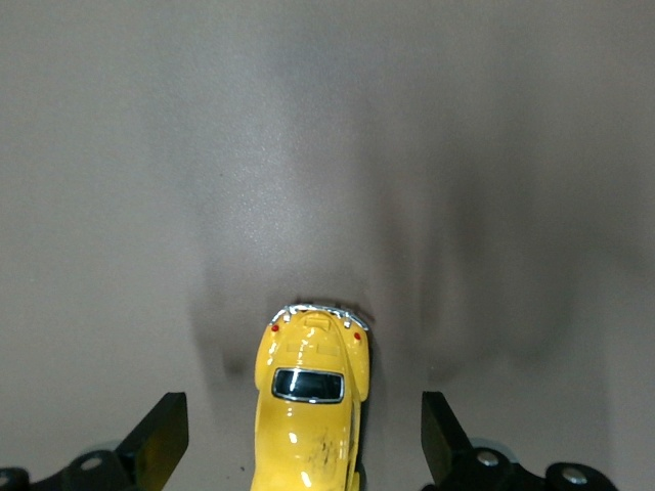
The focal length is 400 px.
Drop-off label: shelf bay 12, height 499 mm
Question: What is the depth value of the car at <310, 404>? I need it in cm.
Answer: approx. 14.1 centimetres

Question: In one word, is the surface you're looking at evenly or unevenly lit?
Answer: Unevenly

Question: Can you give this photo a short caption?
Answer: Toy car between gripper fingers

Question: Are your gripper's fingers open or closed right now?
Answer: They are open, with a gap between them.

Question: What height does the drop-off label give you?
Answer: 499 mm

